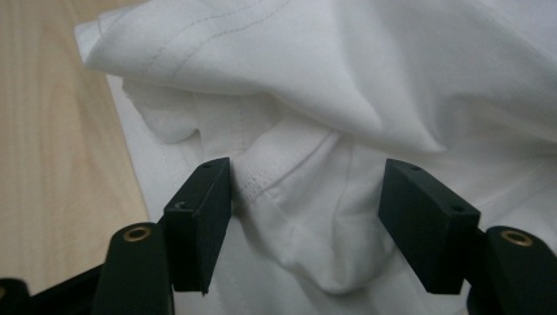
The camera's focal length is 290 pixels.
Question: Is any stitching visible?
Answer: Yes, there are lines of stitching on the white fabric.

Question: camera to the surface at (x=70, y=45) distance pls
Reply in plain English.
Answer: The z-distance from the camera to the surface at (x=70, y=45) is 14.2 centimetres.

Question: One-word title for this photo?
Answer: Laundry

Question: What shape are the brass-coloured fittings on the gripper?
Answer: Round, like rings

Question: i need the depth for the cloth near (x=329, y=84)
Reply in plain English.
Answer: The depth of the cloth near (x=329, y=84) is 8.4 centimetres.

